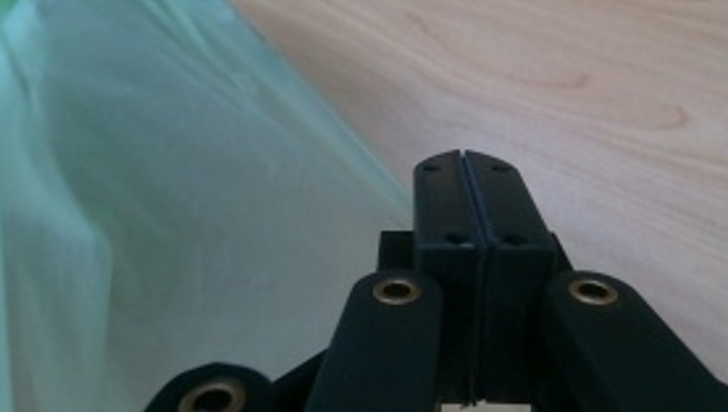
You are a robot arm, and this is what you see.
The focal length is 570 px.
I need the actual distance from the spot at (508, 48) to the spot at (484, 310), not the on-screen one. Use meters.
~0.196 meters

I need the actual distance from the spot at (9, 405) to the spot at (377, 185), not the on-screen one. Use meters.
~0.164 meters

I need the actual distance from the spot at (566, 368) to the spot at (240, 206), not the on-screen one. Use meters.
~0.202 meters

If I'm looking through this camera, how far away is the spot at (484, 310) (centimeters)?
~8.3 centimeters

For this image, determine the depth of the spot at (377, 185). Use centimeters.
~24.2 centimeters

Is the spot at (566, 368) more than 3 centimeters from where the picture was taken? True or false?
true

